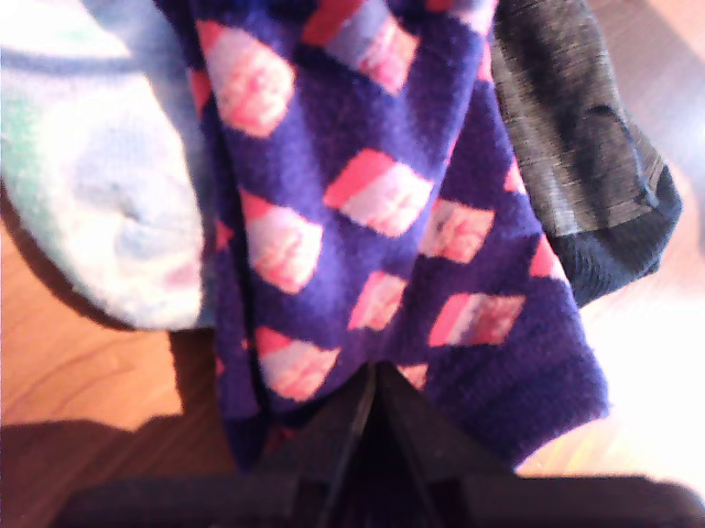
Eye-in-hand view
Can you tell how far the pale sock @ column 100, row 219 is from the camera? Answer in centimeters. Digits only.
9.3
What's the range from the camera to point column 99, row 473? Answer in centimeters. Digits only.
11.1
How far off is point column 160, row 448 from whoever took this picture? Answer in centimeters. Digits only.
11.7
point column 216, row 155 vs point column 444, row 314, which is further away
point column 444, row 314
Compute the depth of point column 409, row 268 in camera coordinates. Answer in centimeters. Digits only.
11.3
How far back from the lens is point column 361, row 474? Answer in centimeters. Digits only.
10.5
